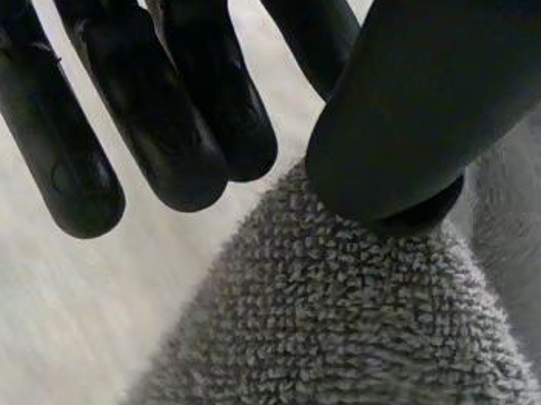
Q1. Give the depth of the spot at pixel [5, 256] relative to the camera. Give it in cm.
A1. 62.8 cm.

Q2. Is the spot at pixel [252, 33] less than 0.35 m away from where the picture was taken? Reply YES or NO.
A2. NO.

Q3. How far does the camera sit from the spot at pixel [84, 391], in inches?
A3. 25.2 in.

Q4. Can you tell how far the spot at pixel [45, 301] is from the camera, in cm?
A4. 63.7 cm.

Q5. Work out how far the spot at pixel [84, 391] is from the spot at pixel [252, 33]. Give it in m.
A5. 0.474 m.

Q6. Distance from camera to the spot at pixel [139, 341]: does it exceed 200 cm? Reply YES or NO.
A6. NO.

